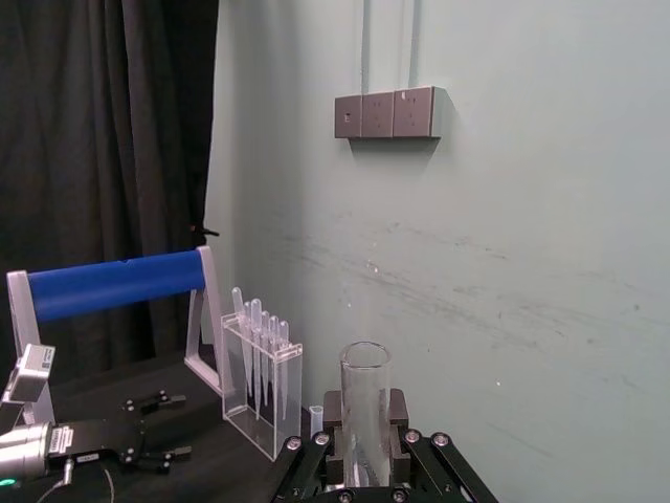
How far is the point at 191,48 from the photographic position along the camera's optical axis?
3.591 ft

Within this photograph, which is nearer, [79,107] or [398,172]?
[398,172]

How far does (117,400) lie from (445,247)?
65.9cm

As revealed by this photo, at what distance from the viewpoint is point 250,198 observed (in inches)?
51.60

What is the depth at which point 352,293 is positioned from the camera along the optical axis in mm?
998

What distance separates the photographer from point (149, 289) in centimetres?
67.3

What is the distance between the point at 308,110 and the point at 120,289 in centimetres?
63.3

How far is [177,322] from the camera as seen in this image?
1025mm

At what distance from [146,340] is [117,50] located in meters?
0.728

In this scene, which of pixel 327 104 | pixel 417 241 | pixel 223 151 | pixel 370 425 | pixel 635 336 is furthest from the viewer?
pixel 223 151

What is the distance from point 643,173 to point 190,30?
1.078 metres

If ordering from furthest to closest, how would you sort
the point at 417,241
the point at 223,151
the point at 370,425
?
the point at 223,151
the point at 417,241
the point at 370,425

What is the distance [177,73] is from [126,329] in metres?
0.689

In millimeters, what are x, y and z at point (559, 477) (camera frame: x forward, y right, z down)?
(665, 359, 357)

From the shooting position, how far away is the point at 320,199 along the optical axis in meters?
1.041

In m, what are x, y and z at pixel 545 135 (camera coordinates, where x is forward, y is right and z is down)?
(0.616, 0.311, -0.184)

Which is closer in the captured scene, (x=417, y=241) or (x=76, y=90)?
(x=417, y=241)

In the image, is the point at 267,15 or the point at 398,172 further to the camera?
the point at 267,15

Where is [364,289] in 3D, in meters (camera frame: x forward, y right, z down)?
(0.963, 0.060, 0.074)

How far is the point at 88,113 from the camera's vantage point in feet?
3.324

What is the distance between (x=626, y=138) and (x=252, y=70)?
1002 millimetres

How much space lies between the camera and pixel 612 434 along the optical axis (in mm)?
596

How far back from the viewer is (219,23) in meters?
1.319
